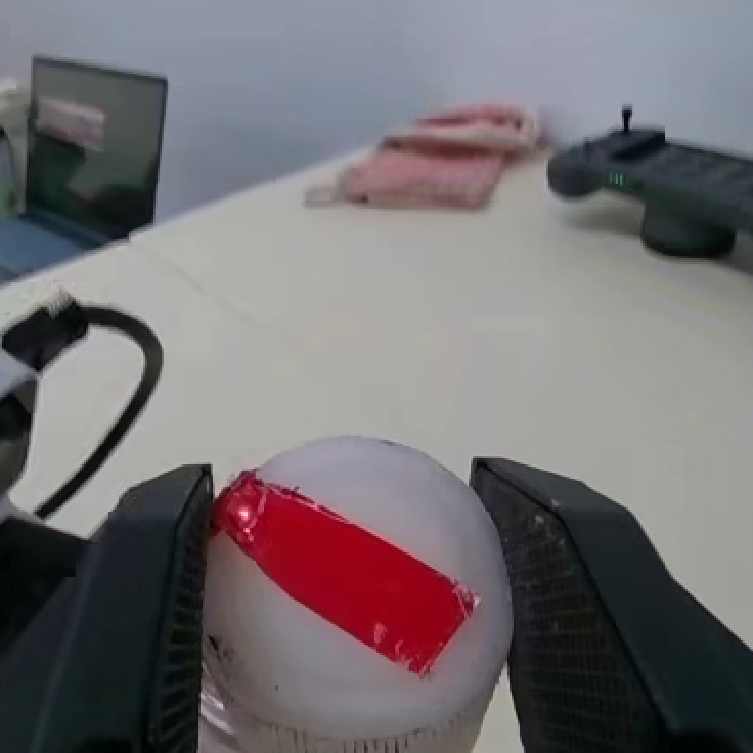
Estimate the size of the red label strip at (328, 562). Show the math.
Physical size ~ 2.9 cm
Edges: (221, 496), (451, 638)
Size in pixels = sqrt((451 - 221)**2 + (638 - 496)**2) = 270 px
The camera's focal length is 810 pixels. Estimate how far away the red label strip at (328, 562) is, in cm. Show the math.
Depth = focal length * physical size / size in pixels = 810 * 2.9 / 270 = 8.7 cm
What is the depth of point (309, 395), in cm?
49.5
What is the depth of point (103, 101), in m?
1.087
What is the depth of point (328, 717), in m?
0.081
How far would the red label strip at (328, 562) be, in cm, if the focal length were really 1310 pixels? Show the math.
Depth = focal length * physical size / size in pixels = 1310 * 2.9 / 270 = 14.1 cm
